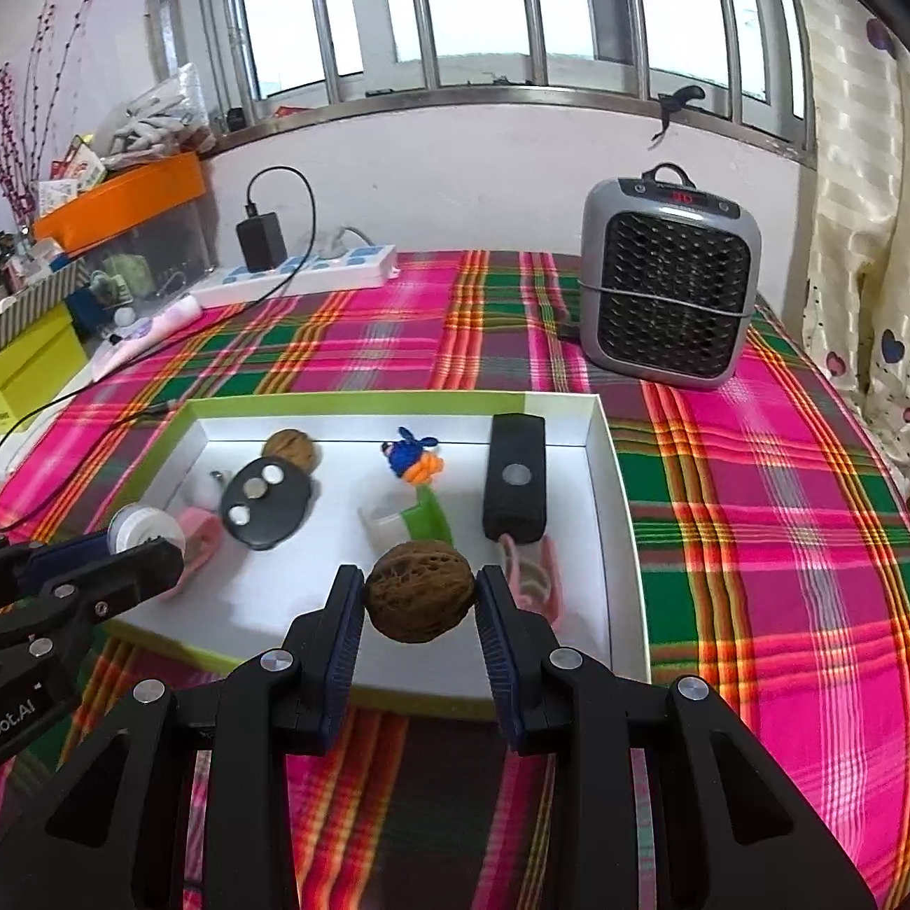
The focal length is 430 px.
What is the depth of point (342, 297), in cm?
40.5
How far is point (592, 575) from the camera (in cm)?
16.7
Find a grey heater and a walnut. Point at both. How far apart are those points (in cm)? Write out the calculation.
Grey heater: pixel (668, 254), depth ≈ 19.3 cm
Walnut: pixel (419, 586), depth ≈ 10.6 cm
Gap across the image ≈ 21.1 cm
Depth gap = 19.3 - 10.6 = 8.7 cm
Straight-line distance = sqrt(gap across the image^2 + depth gap^2) = sqrt(21.1^2 + 8.7^2) = 22.8 cm
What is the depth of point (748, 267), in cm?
17.4
